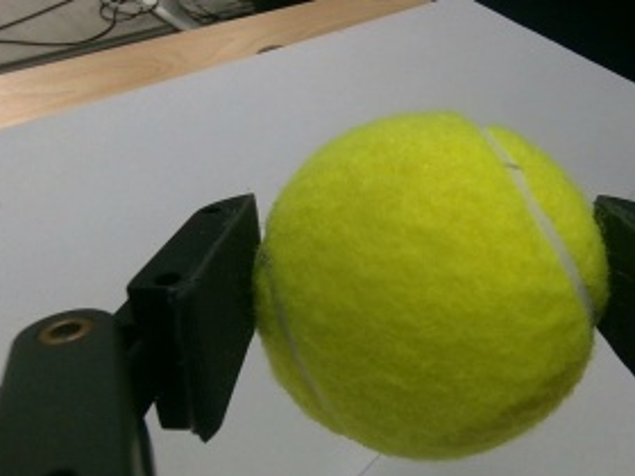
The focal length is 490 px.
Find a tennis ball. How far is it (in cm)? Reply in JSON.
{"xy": [429, 264], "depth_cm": 7.7}
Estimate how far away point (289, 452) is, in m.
0.201
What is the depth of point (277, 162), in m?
0.320
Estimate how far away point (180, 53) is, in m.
0.432
